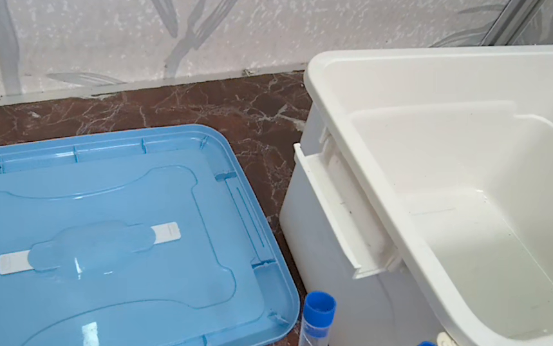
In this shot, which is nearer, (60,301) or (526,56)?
(60,301)

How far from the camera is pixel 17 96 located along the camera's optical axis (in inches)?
19.07

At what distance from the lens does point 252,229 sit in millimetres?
441

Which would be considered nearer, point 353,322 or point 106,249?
point 353,322

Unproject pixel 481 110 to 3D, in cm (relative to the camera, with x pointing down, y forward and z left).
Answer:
(-5.7, 48.4, -19.4)

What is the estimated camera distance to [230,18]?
583 mm

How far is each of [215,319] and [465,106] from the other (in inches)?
12.07

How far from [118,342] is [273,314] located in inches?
5.46

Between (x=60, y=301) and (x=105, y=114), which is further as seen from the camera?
(x=105, y=114)

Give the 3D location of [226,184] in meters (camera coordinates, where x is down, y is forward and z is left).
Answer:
(0.012, 0.468, 0.057)

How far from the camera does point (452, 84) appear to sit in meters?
0.44

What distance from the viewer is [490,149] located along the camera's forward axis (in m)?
0.54

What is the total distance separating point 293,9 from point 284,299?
0.39 meters

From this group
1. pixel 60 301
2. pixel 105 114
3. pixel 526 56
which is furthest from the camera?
pixel 105 114

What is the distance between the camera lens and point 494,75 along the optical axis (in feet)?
1.48

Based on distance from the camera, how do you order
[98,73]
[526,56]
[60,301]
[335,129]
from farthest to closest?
[98,73]
[526,56]
[60,301]
[335,129]

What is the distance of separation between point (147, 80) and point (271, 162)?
0.689 ft

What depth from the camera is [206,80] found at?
0.61m

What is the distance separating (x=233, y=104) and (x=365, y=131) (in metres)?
0.20

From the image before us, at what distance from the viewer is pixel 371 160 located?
298 mm

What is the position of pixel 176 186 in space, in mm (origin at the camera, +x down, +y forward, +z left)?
(14, 447, 108)

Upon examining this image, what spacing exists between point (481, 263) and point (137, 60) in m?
0.46

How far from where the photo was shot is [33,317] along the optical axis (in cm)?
31.9
